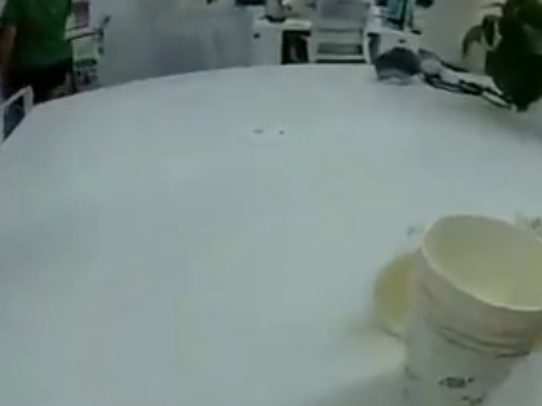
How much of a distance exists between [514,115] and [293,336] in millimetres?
870

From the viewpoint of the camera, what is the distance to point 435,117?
2.422 ft

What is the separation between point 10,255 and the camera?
0.37m

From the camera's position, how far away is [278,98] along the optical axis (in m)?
0.81

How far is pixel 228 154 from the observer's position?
54.9cm

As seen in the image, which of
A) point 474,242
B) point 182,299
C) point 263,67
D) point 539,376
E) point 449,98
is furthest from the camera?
point 263,67

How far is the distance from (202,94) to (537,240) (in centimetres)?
78.8

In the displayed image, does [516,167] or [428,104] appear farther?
[428,104]

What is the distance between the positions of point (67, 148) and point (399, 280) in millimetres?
599

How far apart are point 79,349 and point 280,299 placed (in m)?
0.16

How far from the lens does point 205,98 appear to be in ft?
2.73

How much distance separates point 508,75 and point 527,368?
689 millimetres

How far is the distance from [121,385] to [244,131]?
459 mm

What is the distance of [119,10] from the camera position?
92.62 inches

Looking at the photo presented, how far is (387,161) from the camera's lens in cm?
52.7

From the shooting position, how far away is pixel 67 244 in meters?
0.38

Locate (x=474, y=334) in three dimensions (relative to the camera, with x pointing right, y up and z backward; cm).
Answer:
(8.2, -5.2, -14.4)

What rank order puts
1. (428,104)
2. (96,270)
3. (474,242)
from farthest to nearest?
(428,104) → (96,270) → (474,242)

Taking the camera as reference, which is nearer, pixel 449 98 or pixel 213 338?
pixel 213 338

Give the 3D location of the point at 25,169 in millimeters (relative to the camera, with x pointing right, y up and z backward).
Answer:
(-404, 76, -578)

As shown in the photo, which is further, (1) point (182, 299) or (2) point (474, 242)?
(1) point (182, 299)

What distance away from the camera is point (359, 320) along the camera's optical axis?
278mm

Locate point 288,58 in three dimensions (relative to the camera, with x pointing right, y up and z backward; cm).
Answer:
(8.8, 110.1, -295.0)
